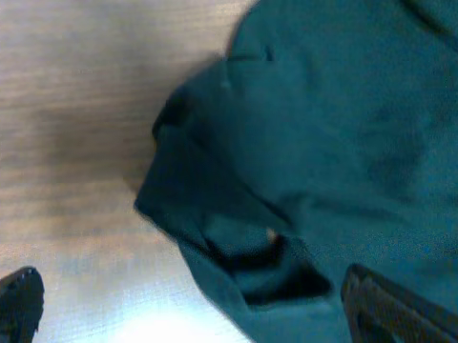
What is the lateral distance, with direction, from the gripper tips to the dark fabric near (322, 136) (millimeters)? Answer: 100 millimeters right
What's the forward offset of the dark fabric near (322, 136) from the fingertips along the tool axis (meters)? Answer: Roughly 0.143 meters
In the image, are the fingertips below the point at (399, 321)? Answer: No
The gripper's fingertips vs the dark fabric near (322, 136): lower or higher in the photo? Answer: Lower
